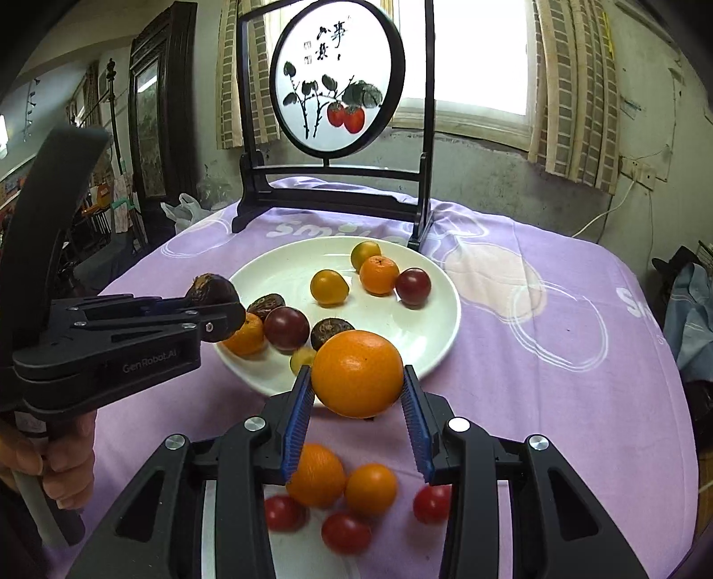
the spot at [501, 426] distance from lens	19 centimeters.
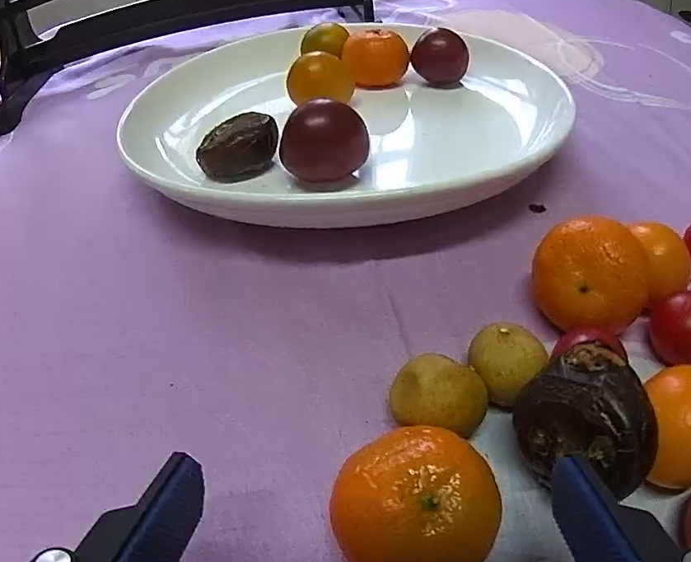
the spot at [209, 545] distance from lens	13 centimeters.
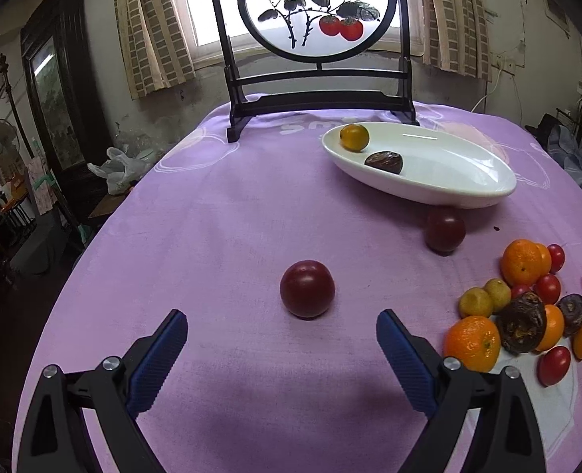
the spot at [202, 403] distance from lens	12 centimeters.
